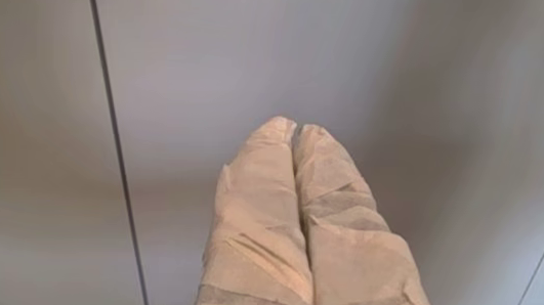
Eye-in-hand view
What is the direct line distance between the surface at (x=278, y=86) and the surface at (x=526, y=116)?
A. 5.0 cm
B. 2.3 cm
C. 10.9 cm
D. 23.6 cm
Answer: D
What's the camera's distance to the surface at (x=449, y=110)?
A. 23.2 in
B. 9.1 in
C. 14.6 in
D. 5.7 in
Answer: A
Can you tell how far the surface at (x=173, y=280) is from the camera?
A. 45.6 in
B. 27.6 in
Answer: B
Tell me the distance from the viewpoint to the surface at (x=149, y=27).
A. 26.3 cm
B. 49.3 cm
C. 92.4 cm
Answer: B
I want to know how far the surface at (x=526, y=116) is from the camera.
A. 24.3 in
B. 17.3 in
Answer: A
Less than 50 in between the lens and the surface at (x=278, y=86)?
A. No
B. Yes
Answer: B
